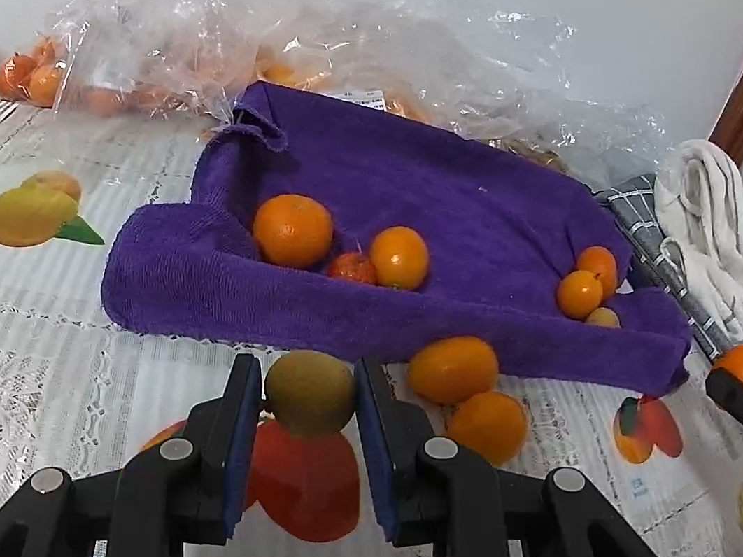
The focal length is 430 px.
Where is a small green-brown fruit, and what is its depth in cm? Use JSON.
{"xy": [310, 392], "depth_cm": 10.8}
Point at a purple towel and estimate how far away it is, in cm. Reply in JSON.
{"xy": [418, 207], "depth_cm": 29.6}
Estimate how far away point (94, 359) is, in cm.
15.6
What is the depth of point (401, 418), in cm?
8.4
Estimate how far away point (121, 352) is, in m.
0.162
